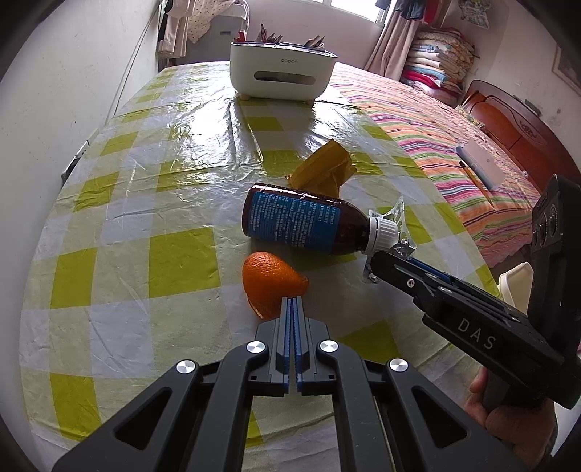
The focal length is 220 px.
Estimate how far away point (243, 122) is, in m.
0.296
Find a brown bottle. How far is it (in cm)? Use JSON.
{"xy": [299, 218], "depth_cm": 14.8}
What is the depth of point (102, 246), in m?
0.146
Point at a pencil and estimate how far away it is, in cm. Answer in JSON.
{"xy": [467, 169], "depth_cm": 37.4}
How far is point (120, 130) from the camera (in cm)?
25.2
